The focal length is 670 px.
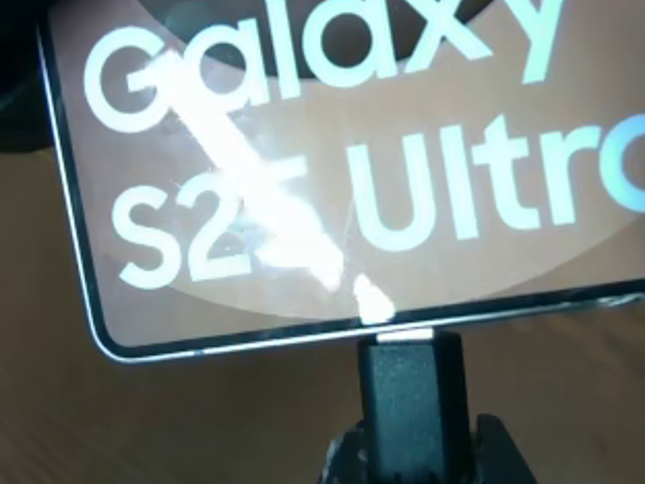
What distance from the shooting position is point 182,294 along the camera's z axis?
3.13 inches

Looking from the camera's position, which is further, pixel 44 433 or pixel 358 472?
pixel 44 433

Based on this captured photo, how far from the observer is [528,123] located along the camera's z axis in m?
0.069

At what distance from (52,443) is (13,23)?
13.64 inches

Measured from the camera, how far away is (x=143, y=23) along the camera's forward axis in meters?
0.077

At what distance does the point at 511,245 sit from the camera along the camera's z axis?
0.070m

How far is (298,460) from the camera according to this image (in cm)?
31.7

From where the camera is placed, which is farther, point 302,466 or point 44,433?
point 44,433

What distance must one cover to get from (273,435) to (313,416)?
0.071ft

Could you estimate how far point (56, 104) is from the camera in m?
0.081

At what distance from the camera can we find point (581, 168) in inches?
2.69

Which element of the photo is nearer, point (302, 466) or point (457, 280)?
point (457, 280)

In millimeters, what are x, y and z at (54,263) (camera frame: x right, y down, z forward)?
(-169, 14, 452)

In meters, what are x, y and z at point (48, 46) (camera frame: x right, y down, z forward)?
(-0.031, -0.022, 0.080)

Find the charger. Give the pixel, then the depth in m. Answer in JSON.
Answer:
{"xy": [414, 402], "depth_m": 0.077}

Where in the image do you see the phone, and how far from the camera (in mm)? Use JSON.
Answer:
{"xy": [410, 116], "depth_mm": 72}

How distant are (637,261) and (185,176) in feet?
0.165

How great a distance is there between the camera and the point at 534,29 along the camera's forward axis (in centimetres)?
6.8
